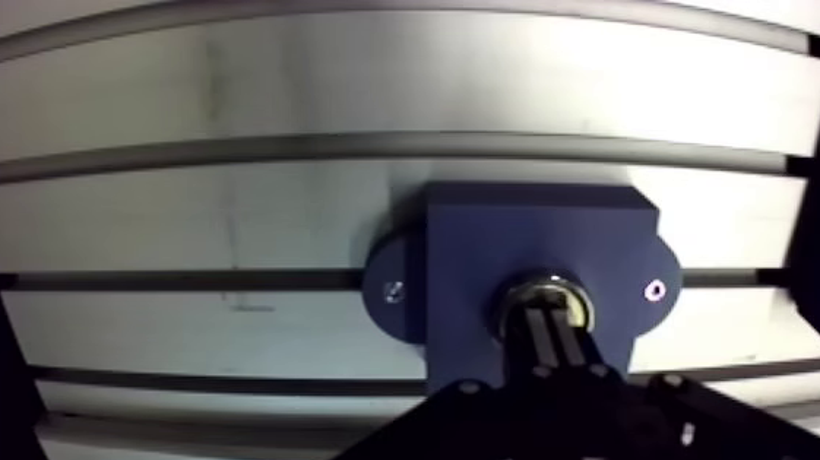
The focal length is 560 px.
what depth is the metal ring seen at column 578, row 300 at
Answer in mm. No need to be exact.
175 mm
